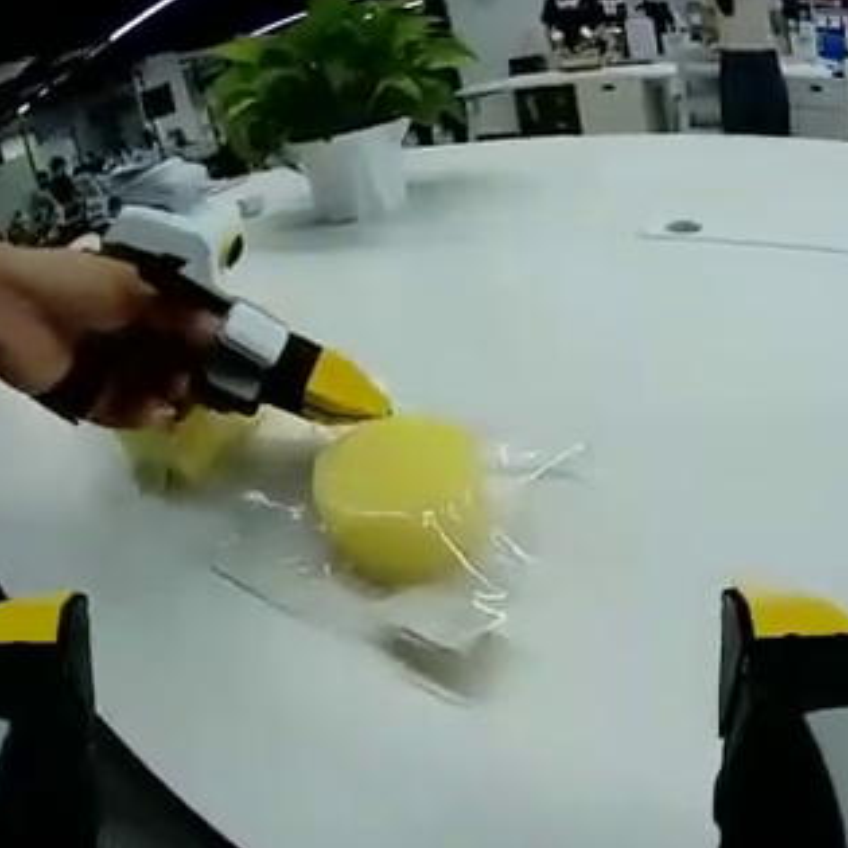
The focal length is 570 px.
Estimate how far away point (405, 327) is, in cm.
46.4
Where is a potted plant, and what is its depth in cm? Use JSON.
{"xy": [327, 92], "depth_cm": 68.1}
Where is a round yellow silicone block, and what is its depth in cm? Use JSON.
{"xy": [397, 488], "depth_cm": 23.4}
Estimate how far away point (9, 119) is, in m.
4.631
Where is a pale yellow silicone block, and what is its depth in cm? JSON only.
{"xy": [181, 456], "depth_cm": 32.3}
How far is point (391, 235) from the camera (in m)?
0.693
